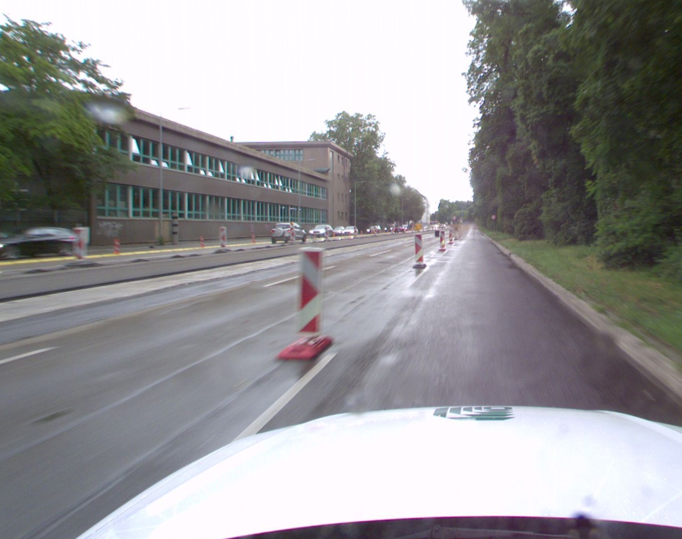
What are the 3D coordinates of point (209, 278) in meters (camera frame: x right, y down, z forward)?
(-3.57, 0.20, 15.80)

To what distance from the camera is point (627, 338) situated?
5287 mm

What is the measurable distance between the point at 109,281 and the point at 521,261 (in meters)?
13.3

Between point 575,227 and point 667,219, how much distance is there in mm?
11006

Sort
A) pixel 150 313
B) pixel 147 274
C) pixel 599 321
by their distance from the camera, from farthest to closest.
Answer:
pixel 147 274, pixel 150 313, pixel 599 321

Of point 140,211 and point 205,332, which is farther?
point 140,211

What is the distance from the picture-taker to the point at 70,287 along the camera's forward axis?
43.7 feet

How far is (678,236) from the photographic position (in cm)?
1104

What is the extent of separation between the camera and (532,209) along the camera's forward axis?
1424 inches

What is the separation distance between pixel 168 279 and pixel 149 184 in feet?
102

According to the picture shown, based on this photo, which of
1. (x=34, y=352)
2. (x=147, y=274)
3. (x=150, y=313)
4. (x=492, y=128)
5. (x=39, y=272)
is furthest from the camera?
(x=492, y=128)

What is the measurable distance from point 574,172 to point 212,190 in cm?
4102

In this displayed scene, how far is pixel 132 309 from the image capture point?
34.3ft

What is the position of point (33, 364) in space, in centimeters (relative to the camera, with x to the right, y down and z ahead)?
(-317, 97, 643)

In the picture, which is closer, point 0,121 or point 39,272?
point 39,272

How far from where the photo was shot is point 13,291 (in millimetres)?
12794

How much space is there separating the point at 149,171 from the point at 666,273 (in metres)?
42.5

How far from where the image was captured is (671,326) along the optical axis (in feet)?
16.2

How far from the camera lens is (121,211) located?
41798mm

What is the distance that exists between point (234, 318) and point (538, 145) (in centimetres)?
1674

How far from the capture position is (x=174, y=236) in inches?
1661

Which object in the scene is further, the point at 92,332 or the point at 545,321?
the point at 92,332

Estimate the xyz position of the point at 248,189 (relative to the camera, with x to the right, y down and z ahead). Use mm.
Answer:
(-9967, -9572, 60776)
